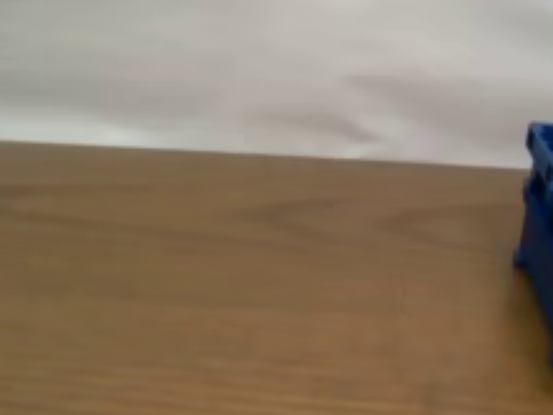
<question>What distance is point [152, 159] from the camera at? Tell me briefly.</question>
<answer>Depth: 61.1 cm.</answer>
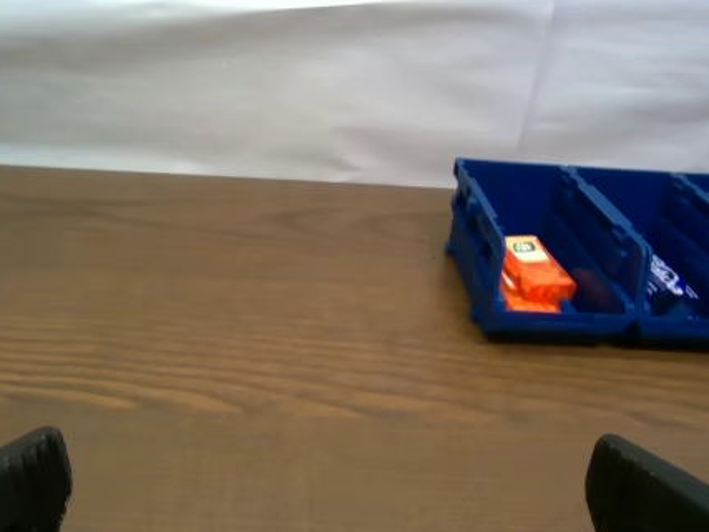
<question>What distance is point [482, 218] from the camera at? Tell me briefly.</question>
<answer>Depth: 40.6 cm.</answer>
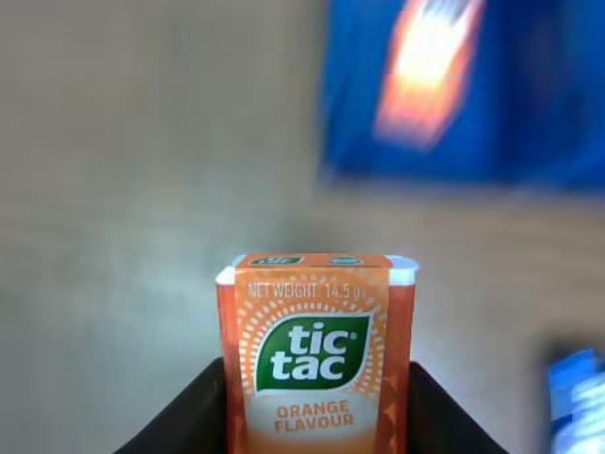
<question>What distance is point [0, 198] from the camera at? Tell me briefly.</question>
<answer>Depth: 22.7 cm.</answer>
